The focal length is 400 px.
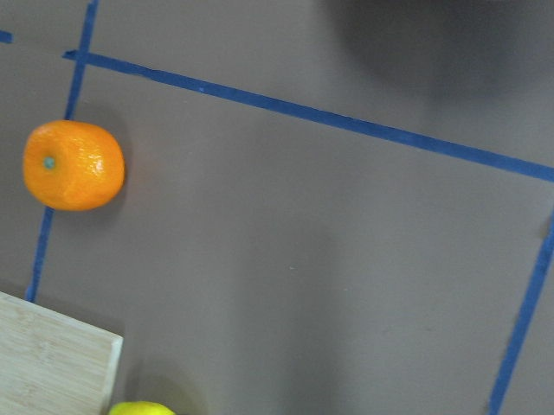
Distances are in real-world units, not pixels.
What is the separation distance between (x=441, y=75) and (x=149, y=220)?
264 mm

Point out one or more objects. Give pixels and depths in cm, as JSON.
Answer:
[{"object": "orange", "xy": [73, 165], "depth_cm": 29.7}]

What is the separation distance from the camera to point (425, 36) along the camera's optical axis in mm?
300

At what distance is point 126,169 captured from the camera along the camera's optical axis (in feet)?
1.15

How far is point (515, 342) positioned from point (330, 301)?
0.14 metres

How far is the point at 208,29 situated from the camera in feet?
1.07

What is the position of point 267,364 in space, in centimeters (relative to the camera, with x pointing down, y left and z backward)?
(13.5, 0.9, -34.0)

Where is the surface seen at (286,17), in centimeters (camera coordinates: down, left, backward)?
(-14.9, -0.7, -31.6)

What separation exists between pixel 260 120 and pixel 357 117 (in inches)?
3.02

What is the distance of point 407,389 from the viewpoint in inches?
12.67

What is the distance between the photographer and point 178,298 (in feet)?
1.15

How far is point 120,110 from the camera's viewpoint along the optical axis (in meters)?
0.35

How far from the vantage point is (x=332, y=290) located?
32.6 cm

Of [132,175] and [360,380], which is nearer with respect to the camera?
[360,380]

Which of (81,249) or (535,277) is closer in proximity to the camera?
(535,277)

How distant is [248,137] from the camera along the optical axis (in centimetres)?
32.8

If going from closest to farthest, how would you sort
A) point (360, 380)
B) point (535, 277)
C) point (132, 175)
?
1. point (535, 277)
2. point (360, 380)
3. point (132, 175)

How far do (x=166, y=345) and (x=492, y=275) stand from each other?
276 millimetres
